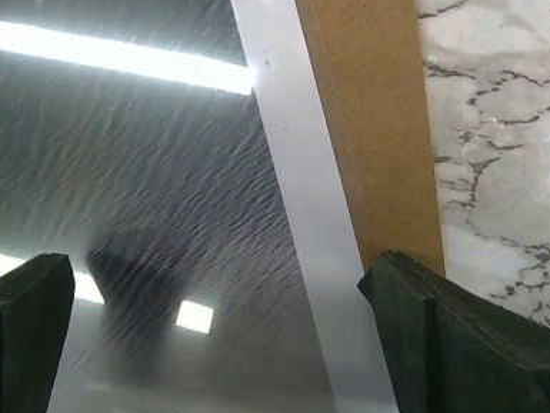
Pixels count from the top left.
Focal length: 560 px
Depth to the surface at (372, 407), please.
6.4 inches.
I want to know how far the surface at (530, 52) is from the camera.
5.8 inches.
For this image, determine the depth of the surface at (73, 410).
6.7 inches.
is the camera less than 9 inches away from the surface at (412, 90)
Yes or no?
Yes.
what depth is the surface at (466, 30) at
5.8 inches.
